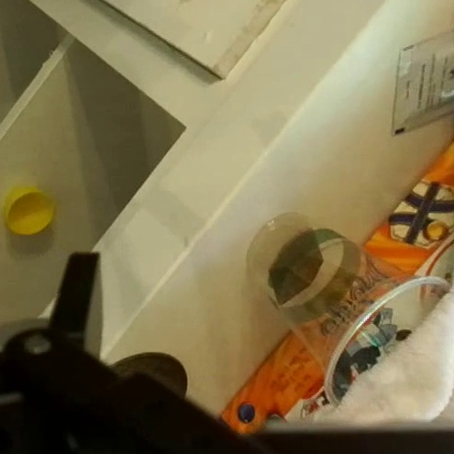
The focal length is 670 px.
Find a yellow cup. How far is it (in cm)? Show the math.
Location: (30, 207)
Opposite edges: (3, 210), (54, 210)
Size in pixels = 54 - 3 = 51 px
True size: about 6.0 cm
Depth = focal length * true size / size in pixels = 670 * 6.0 / 51 = 78.8 cm
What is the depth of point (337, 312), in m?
0.411
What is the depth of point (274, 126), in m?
0.417
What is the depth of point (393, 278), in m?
0.427
